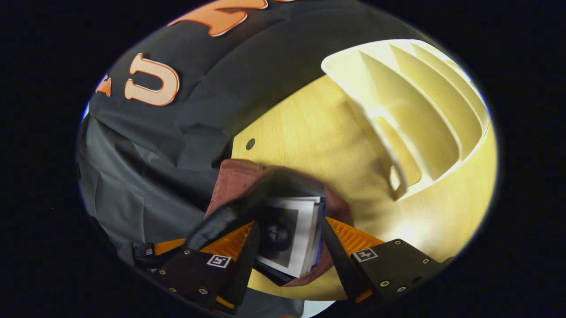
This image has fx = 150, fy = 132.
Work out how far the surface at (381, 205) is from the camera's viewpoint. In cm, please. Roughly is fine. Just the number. 20
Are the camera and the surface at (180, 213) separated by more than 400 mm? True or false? true
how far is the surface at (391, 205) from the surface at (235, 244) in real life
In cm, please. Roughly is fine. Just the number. 25
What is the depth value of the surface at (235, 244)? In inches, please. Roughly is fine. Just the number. 4
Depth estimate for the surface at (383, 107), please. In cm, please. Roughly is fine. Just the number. 23
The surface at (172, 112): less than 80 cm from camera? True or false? true
